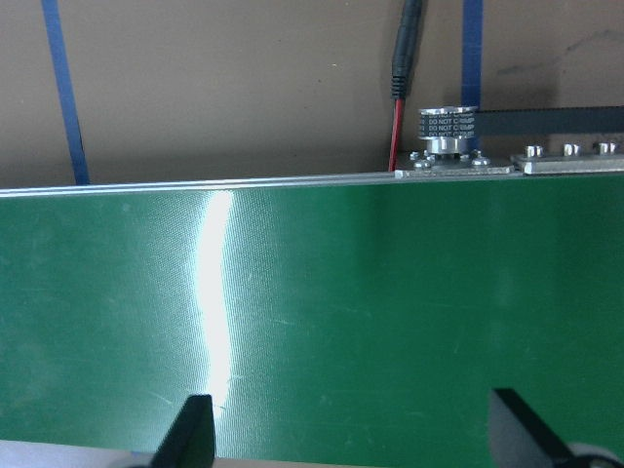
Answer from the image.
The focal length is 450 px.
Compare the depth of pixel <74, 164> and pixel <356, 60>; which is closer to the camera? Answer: pixel <356, 60>
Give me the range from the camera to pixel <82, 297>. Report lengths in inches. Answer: 9.3
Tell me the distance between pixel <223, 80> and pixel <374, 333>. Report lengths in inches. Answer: 6.5
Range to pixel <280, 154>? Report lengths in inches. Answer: 10.5
